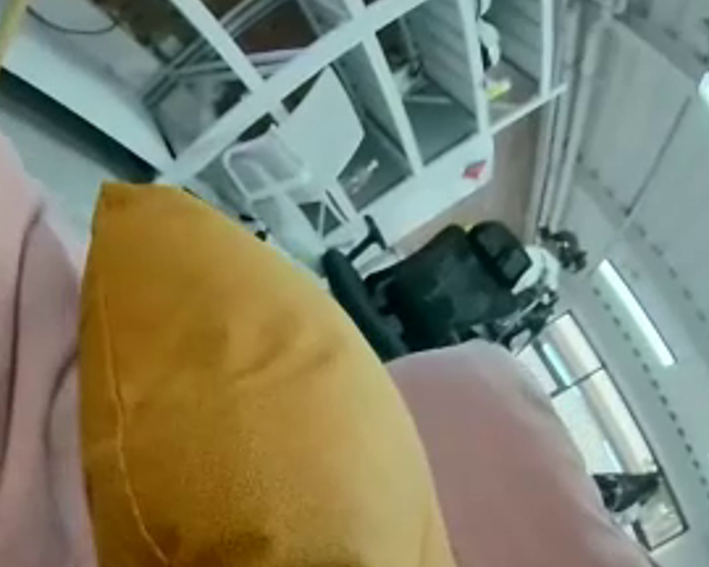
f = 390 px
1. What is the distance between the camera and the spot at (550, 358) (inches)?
201.7 inches
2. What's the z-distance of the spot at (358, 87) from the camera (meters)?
1.975 meters
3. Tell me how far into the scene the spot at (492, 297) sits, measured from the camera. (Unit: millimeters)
1848 millimeters
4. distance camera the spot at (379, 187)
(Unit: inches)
90.9 inches
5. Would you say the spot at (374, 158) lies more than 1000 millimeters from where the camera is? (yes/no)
Yes
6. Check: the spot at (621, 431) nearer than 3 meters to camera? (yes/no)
No
